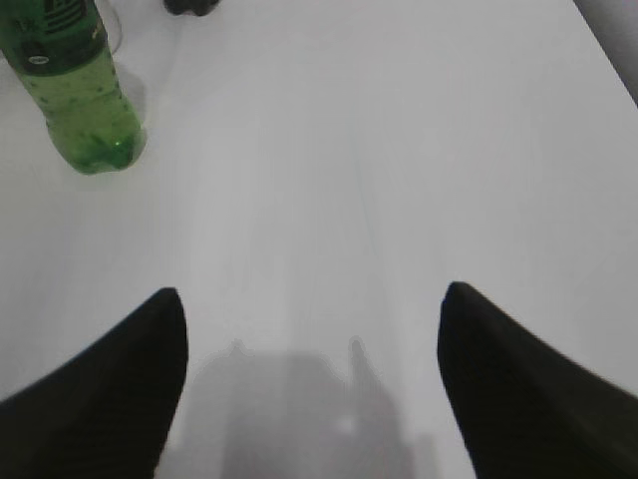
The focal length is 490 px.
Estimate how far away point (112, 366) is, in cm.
8.3
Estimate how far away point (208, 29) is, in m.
0.47
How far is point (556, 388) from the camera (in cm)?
7.5
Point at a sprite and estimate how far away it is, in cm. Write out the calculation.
Position in the image: (79, 95)
Edge pixels: (31, 95), (113, 65)
Apparent span = sqrt((113 - 31)^2 + (95 - 65)^2) = 87 px
True span ≈ 5.2 cm
Depth = focal length * true span / apparent span = 490 * 5.2 / 87 = 29.3 cm
